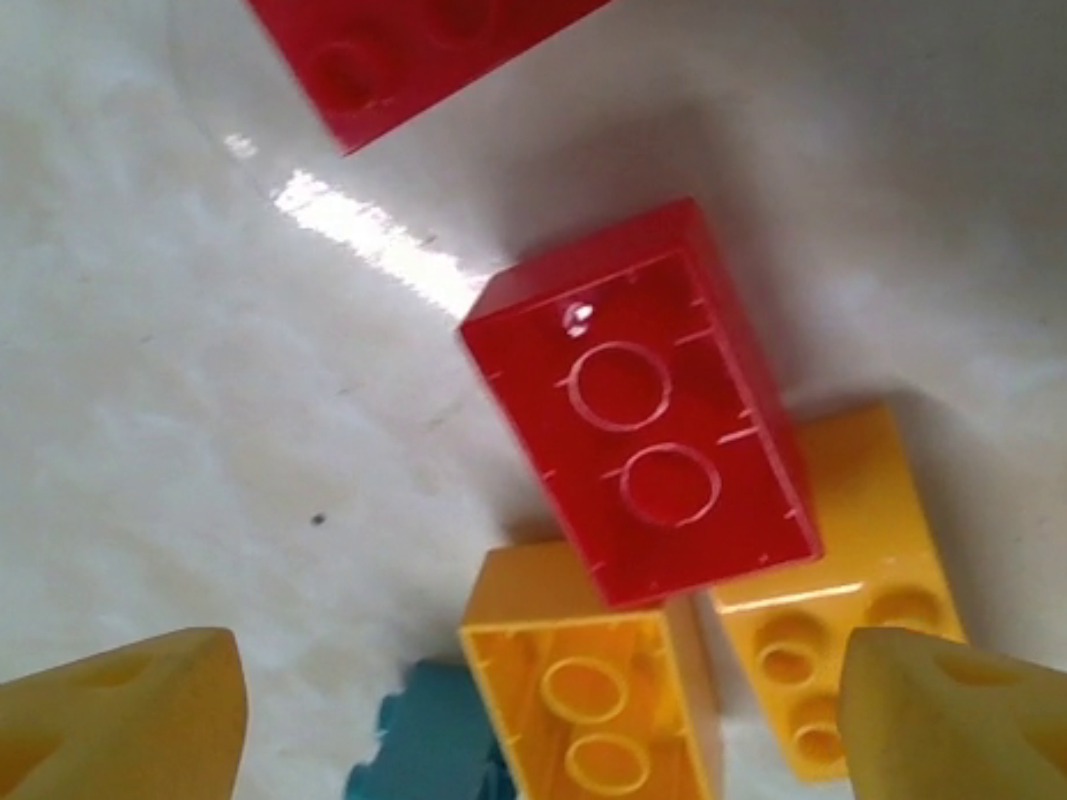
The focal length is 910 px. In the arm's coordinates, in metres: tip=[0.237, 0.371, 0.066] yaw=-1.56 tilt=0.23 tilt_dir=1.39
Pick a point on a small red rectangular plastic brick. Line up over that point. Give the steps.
Small red rectangular plastic brick: pixel (641, 402)
Going straight down, the gripper lands at: (596, 493)
Error right in the picture ≈ 0.006 m
Error up in the picture ≈ 0.015 m
Picture right, in the arm's axes = (cos(yaw), sin(yaw)) = (cos(-1.56), sin(-1.56)) = (0.011, -1.000)
Picture up, in the arm's axes = (-sin(yaw), cos(yaw)) = (1.000, 0.011)
Move = error right * picture right + error up * picture up = 0.006 * (0.011, -1.000) + 0.015 * (1.000, 0.011) = (0.015, -0.006) m
Target = tip + move = (0.237, 0.371) + (0.015, -0.006) = (0.252, 0.365) m
Distance to move = sqrt(0.015^2 + (-0.006)^2) = 0.016 m
Lined up to begin with (within 0.02 m)? 0.016 < 0.02, so yes
